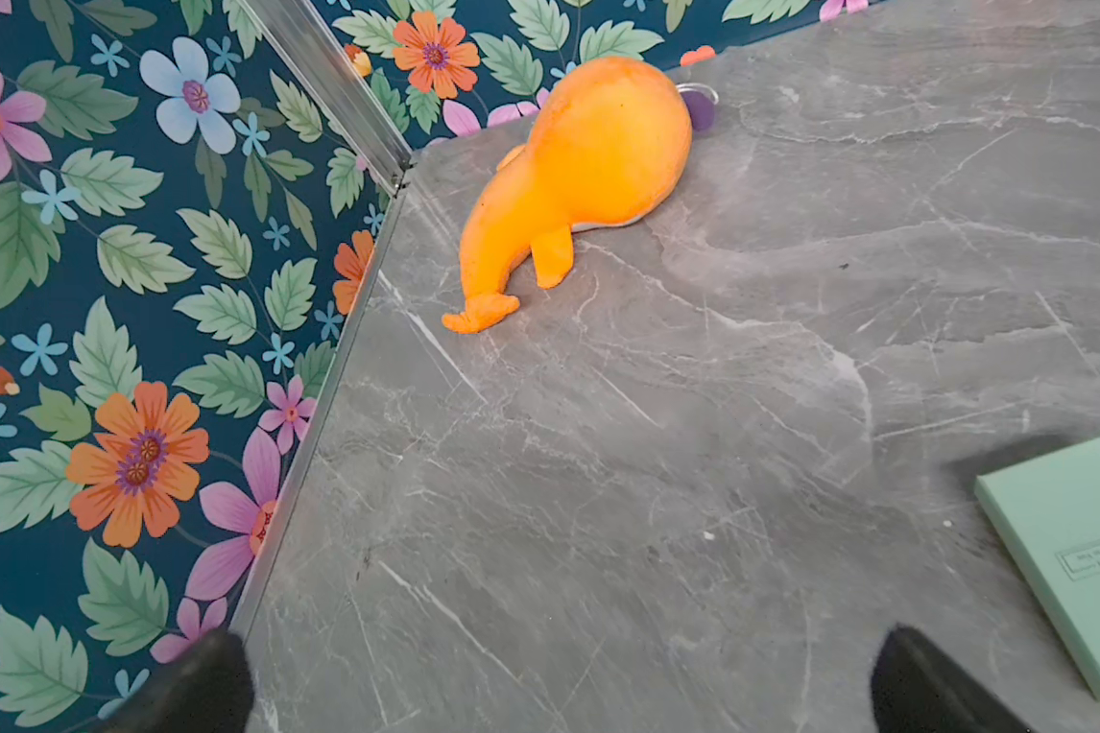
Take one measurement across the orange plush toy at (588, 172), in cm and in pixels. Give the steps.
Real span ≈ 21.9 cm
Endpoints: (471, 333), (662, 73)
Span in pixels = √((662 - 471)² + (333 - 73)²) = 323 px
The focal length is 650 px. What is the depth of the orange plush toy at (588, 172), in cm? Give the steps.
Depth = focal length × real span / span in pixels = 650 × 21.9 / 323 = 44.1 cm
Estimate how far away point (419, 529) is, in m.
0.40
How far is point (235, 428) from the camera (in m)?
0.52
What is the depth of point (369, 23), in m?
0.63
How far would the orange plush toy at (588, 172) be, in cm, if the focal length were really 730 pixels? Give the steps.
Depth = focal length × real span / span in pixels = 730 × 21.9 / 323 = 49.5 cm
